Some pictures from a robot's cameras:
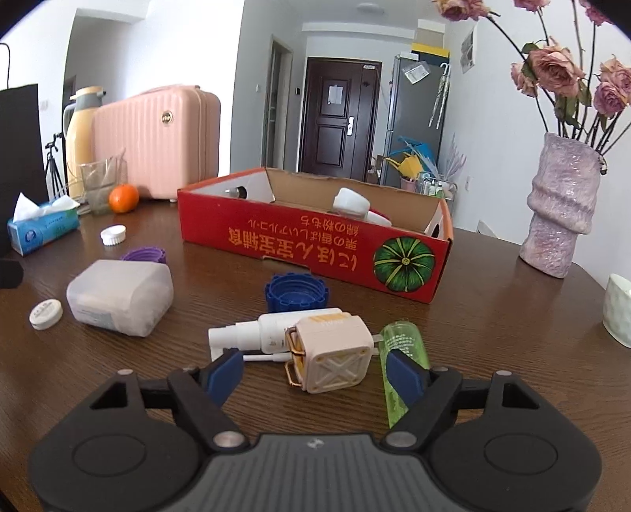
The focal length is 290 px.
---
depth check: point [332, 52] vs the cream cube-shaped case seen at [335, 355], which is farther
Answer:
point [332, 52]
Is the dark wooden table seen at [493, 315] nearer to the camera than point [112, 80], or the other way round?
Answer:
the dark wooden table seen at [493, 315]
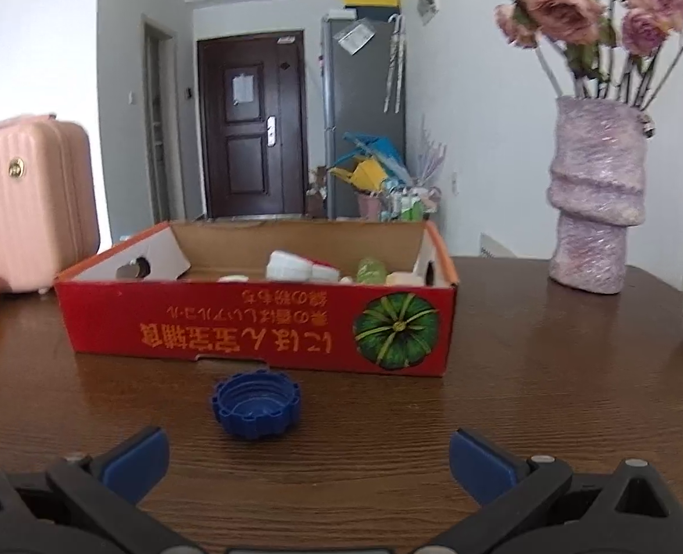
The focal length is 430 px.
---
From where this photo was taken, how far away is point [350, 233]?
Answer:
roughly 502 mm
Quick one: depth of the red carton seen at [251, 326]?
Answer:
roughly 302 mm
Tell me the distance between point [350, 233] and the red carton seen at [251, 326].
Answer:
roughly 229 mm
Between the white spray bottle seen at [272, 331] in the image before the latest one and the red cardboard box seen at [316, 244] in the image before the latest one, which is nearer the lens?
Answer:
the white spray bottle
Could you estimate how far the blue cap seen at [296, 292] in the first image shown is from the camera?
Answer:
roughly 260 mm
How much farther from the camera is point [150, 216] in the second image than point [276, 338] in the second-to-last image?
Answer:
3136 mm
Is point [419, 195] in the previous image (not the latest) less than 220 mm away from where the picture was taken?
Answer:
no
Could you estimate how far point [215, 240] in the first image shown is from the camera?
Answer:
roughly 342 mm
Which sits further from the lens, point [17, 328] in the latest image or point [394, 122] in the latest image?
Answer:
point [394, 122] in the latest image
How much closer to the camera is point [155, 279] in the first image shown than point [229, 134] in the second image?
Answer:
4277 mm
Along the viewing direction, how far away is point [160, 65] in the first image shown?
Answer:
roughly 2134 mm
